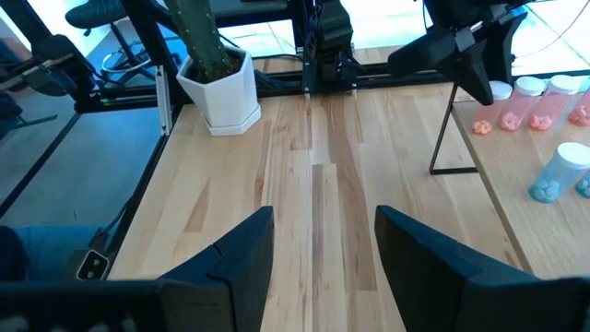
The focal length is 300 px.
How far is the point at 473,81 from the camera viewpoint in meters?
0.334

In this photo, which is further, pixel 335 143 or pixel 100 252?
pixel 335 143

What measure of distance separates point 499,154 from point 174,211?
492mm

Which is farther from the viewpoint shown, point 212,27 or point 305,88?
point 305,88

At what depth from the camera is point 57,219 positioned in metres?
1.571

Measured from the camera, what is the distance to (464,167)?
513 millimetres

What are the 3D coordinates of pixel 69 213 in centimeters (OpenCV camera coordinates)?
(-124.4, 25.5, 158.9)

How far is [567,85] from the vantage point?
0.315 metres

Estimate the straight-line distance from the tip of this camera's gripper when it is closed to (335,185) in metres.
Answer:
0.414

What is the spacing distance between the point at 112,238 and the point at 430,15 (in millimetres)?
565

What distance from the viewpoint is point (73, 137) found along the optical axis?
202.5cm

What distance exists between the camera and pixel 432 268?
0.068 m

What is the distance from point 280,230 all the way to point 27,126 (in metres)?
2.639

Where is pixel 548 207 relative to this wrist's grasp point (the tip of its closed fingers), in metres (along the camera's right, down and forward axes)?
(0.234, 0.022, 0.184)

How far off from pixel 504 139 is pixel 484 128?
0.025 meters

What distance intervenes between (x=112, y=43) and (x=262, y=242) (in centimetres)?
333.6

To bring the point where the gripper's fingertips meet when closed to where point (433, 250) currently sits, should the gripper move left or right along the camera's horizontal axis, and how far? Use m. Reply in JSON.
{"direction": "right", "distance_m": 0.021}

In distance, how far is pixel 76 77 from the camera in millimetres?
685

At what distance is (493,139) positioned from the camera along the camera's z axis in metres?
0.355

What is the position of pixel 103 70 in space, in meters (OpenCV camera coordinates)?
(-1.605, -0.775, 2.405)

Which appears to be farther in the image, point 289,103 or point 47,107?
point 47,107

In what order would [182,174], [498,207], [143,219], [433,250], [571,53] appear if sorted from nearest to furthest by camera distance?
[433,250], [498,207], [143,219], [182,174], [571,53]

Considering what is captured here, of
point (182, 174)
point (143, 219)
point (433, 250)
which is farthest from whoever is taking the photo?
point (182, 174)

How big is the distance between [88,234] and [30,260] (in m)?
0.127

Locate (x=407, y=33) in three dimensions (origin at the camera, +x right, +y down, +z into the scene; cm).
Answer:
(30.0, -37.2, 83.6)

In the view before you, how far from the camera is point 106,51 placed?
8.658ft

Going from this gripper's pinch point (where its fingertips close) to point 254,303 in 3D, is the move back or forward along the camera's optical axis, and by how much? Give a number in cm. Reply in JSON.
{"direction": "back", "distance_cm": 3.1}
